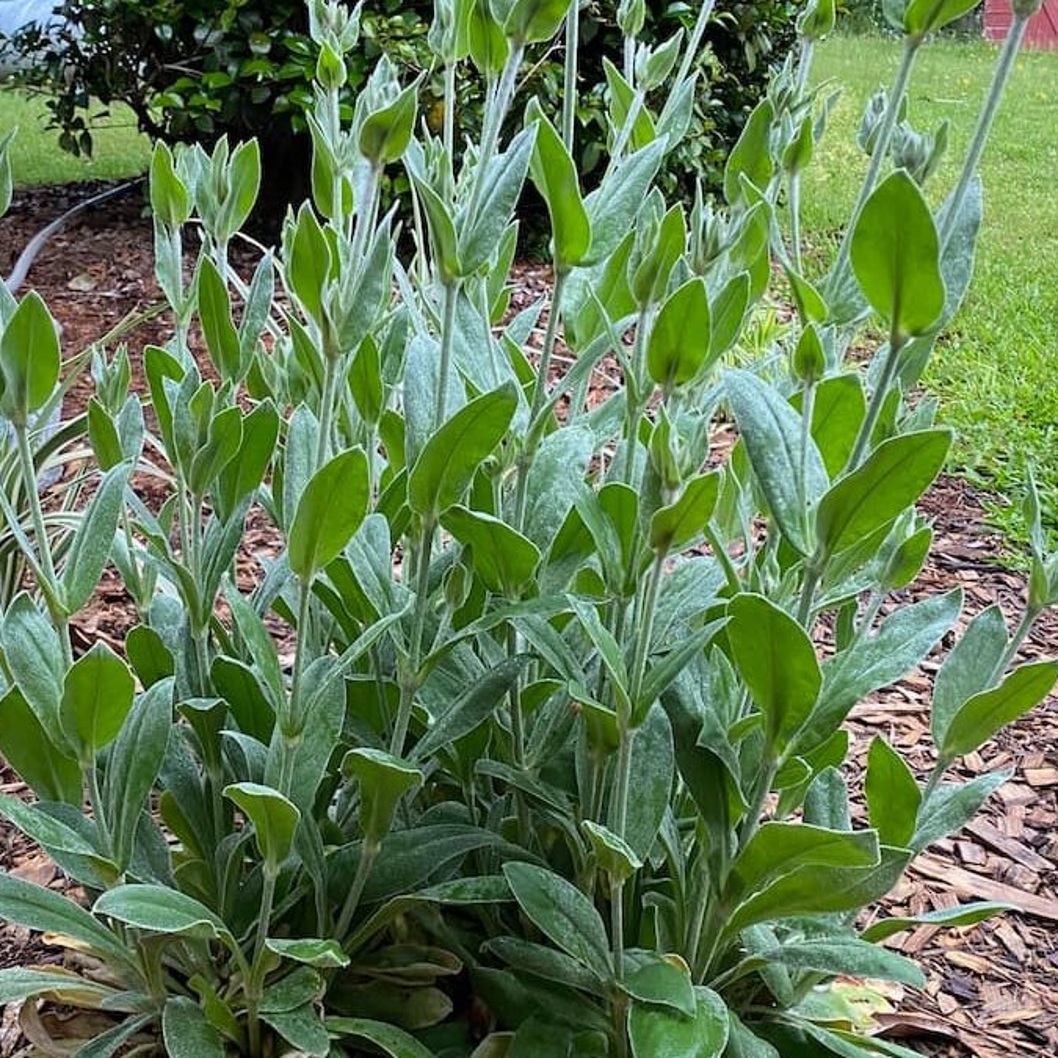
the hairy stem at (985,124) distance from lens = 1.6 m.
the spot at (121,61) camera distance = 4.5 m.
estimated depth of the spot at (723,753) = 1.7 m.
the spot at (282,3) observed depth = 4.1 m.
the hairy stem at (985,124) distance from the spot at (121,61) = 3.2 m.
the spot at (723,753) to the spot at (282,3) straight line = 2.8 m.
